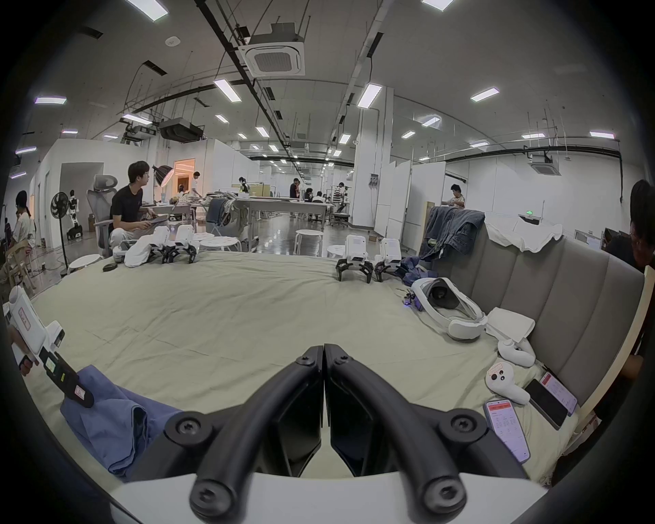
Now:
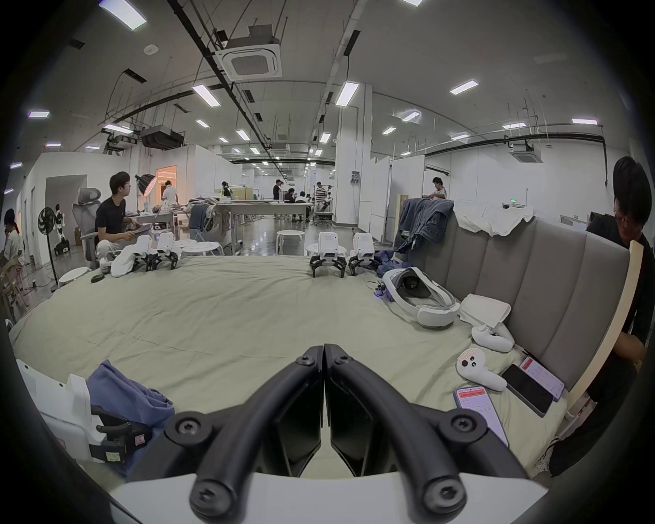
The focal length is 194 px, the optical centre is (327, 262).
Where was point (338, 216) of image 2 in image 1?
[355, 218]
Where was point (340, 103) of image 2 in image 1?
[361, 105]
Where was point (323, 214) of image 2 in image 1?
[339, 215]
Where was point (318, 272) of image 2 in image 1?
[344, 276]
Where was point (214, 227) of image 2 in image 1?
[231, 222]
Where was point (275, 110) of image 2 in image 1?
[296, 108]
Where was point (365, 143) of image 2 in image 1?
[385, 146]
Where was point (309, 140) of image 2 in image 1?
[328, 140]
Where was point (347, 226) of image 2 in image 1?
[363, 228]
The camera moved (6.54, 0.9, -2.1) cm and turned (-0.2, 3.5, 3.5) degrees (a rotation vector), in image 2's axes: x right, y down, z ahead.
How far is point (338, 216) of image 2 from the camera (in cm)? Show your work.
Same point in image 1: (355, 218)
Lens distortion: small
Without the rotation = (355, 218) rotated by (0.2, -3.5, -3.5) degrees = (340, 216)
Parallax in x = 340 − 338 = 2 px, too small to triangulate
Estimated depth ≈ 600.7 cm
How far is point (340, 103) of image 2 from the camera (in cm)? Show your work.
Same point in image 1: (361, 105)
Lens distortion: too large to triangulate
Estimated depth ≈ 385.7 cm
